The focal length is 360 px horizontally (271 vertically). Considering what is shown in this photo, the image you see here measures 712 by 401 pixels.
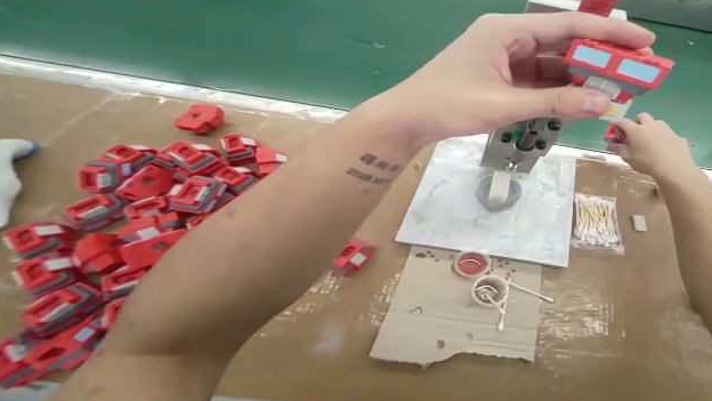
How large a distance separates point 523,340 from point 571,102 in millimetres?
351

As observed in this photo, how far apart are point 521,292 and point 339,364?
0.190 m

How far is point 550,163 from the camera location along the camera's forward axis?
440 millimetres

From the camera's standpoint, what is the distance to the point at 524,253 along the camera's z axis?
39.0 cm

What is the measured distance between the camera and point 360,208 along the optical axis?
9.11 inches

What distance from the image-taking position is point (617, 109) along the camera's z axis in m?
0.139

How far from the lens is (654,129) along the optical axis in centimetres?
34.1

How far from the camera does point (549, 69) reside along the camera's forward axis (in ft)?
0.559

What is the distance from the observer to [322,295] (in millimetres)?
443

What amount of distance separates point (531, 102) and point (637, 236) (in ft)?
1.250

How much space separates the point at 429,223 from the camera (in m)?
0.435

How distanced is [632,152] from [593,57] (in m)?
0.311

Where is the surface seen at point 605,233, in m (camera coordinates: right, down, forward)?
(0.295, 0.065, 0.387)

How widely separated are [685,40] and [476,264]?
0.960m

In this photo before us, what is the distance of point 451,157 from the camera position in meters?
0.471

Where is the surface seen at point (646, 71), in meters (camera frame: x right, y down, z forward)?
(0.119, -0.072, 0.114)

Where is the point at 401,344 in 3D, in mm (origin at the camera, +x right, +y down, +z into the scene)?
(47, 183, 395)
